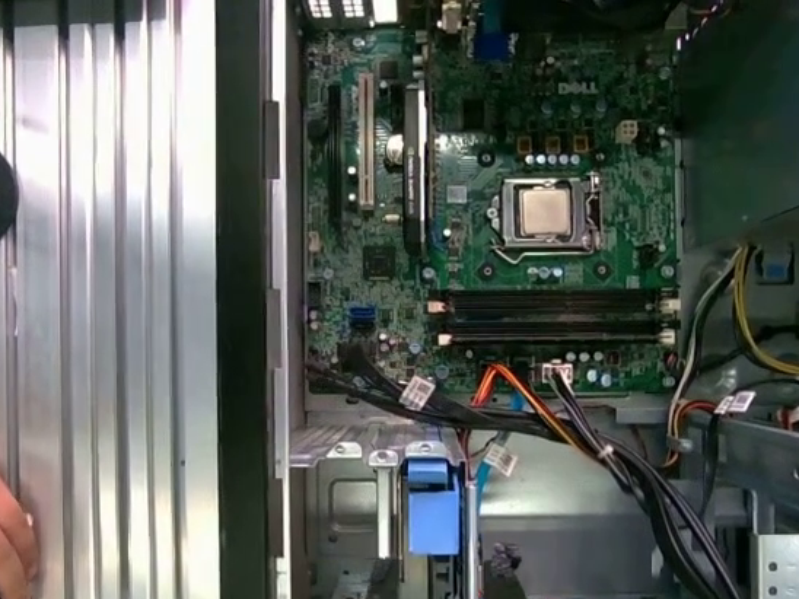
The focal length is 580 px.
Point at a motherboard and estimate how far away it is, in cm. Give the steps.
Location: (490, 196)
Endpoints: (306, 209), (677, 209)
Size in the image = 677 - 306 = 371 px
Real size ≈ 24.5 cm
Distance = focal length · real size / size in the image = 580 · 24.5 / 371 = 38.3 cm
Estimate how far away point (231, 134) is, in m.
0.23
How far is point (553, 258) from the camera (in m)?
0.38
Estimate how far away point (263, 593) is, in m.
0.23
